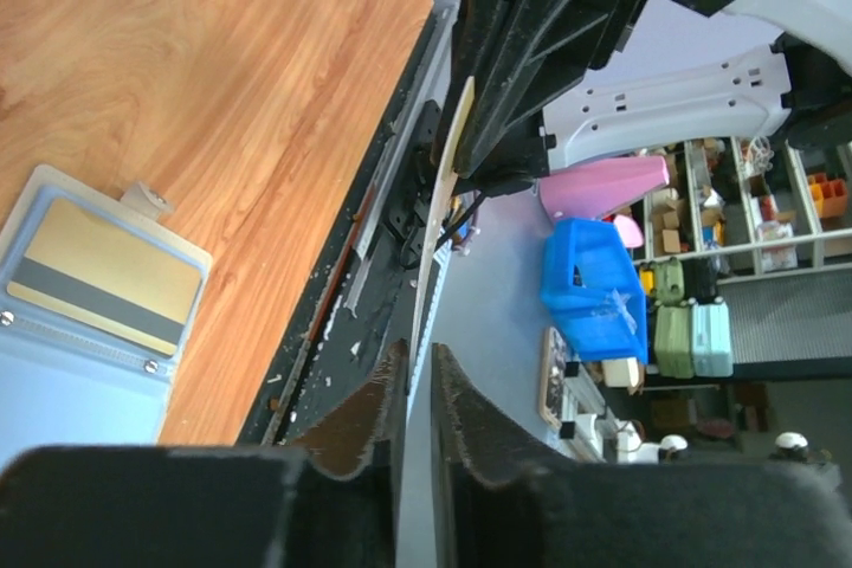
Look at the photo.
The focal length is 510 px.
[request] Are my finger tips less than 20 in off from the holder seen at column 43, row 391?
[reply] yes
